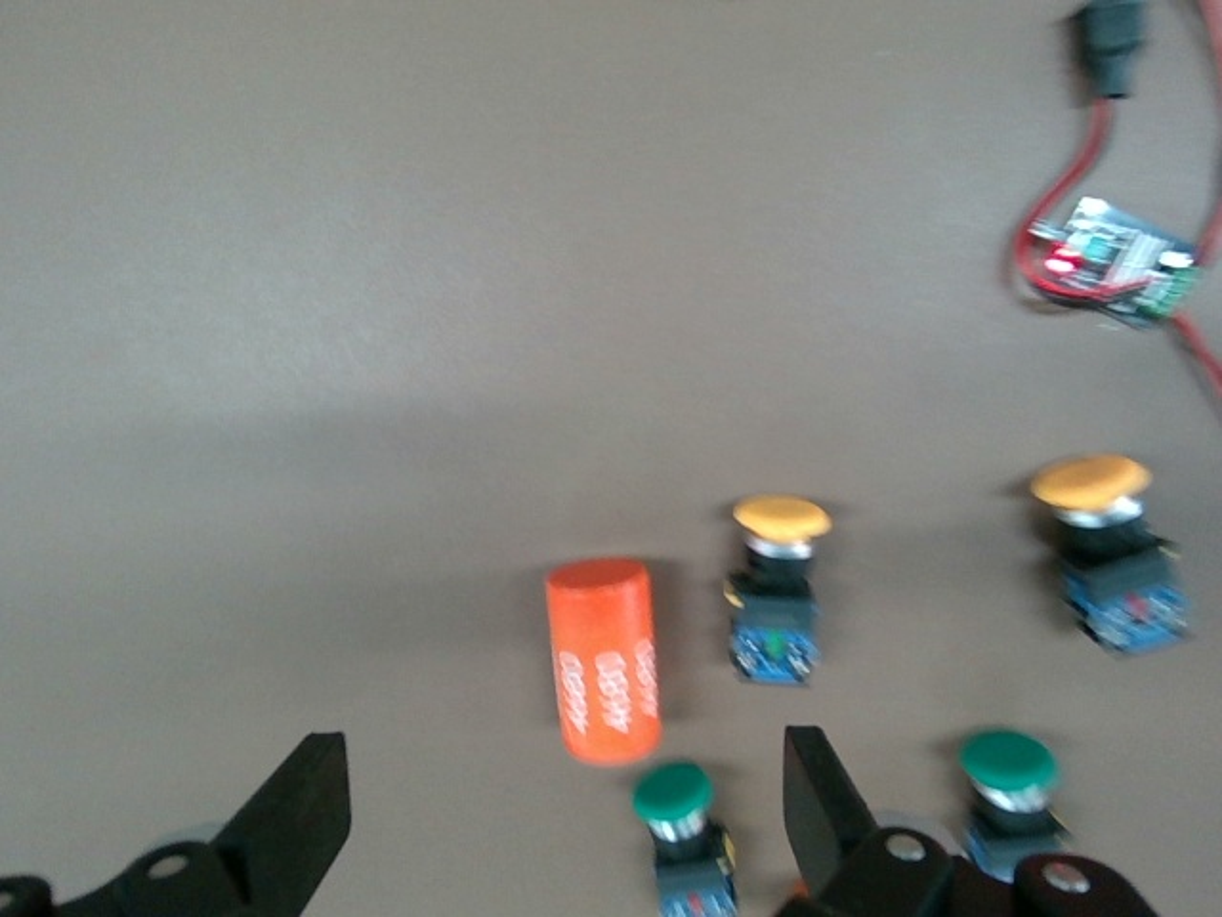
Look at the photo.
Input: Guess the length of the orange printed cylinder. In millimeters, please.
Output: 91 millimetres
Input: gripper aperture needed for the orange printed cylinder in millimeters?
Output: 46 millimetres
Input: what depth is the orange printed cylinder at
In millimeters, please.
Output: 319 millimetres
